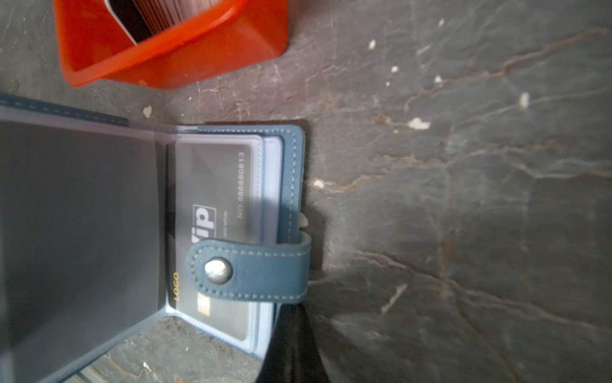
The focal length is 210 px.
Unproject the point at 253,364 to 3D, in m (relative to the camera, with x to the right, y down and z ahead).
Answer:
(-0.020, 0.084, 0.111)

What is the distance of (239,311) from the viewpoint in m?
0.101

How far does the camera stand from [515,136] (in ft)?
0.209

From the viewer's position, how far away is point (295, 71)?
0.294 ft

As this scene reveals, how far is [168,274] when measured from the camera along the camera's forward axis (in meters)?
0.122

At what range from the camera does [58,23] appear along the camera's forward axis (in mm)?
87

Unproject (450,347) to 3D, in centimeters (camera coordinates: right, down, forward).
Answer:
(5.5, 5.1, 7.4)

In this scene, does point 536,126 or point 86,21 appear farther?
point 86,21

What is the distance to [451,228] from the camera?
72 millimetres

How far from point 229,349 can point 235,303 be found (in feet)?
0.117

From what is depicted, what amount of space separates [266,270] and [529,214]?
8.3cm

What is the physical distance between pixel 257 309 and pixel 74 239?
0.257 feet

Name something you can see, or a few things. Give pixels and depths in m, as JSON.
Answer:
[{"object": "dark card", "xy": [211, 225], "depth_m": 0.104}]

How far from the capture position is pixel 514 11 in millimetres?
62

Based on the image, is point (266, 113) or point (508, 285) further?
point (266, 113)

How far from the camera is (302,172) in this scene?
88 mm
